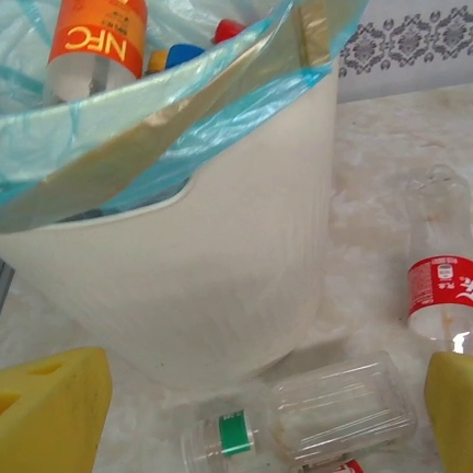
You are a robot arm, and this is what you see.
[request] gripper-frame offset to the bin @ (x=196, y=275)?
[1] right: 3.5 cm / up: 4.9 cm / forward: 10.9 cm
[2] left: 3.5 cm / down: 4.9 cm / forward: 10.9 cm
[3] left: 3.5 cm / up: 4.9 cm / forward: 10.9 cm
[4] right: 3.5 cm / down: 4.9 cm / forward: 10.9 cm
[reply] 2
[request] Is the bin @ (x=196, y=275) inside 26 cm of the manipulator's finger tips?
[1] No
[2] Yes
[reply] 2
